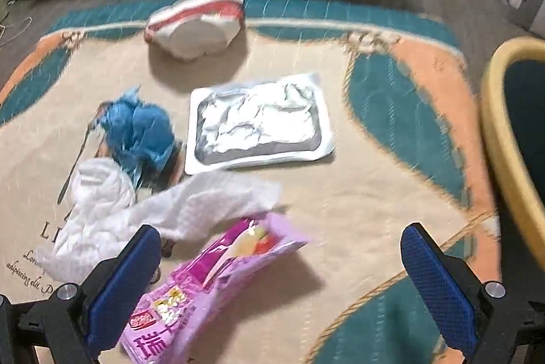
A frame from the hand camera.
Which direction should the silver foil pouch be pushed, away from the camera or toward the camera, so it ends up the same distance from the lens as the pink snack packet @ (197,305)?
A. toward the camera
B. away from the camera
A. toward the camera
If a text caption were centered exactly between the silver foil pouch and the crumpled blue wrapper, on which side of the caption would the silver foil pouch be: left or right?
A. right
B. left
A. right
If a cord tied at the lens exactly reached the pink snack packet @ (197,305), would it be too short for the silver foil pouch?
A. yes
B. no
A. yes
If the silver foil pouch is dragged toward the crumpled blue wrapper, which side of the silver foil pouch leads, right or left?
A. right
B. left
B. left
